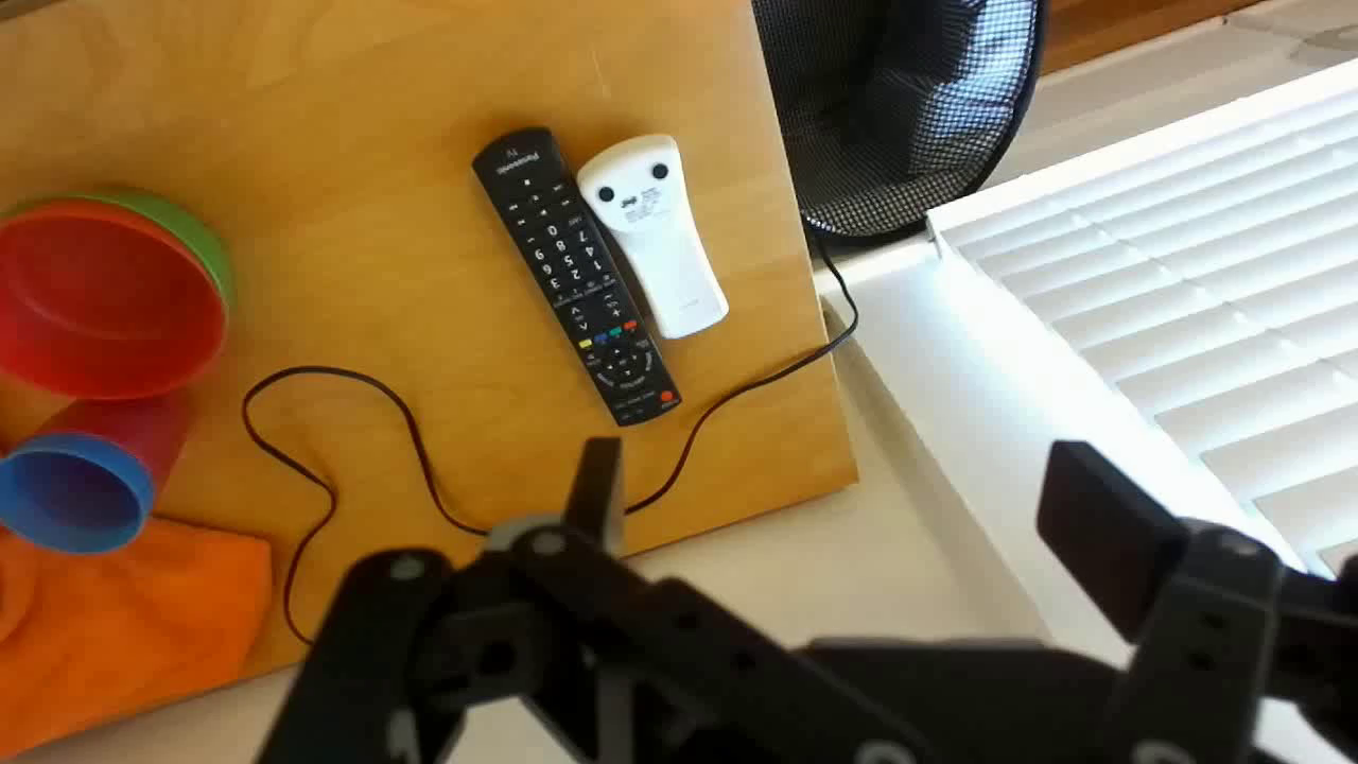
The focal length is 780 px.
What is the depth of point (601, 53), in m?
0.443
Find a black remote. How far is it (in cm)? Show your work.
Position in the image: (579, 279)
Endpoints: (505, 136), (661, 415)
Span in pixels = sqrt((661 - 505)**2 + (415 - 136)**2) = 320 px
Physical span ~ 21.1 cm
Depth = focal length * physical span / span in pixels = 780 * 21.1 / 320 = 51.4 cm
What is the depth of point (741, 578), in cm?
61.6
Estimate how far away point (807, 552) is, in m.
0.619
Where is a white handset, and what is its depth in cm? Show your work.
Position in the image: (659, 243)
Endpoints: (620, 142), (685, 336)
Span in pixels = sqrt((685 - 620)**2 + (336 - 142)**2) = 205 px
Physical span ~ 13.3 cm
Depth = focal length * physical span / span in pixels = 780 * 13.3 / 205 = 50.6 cm
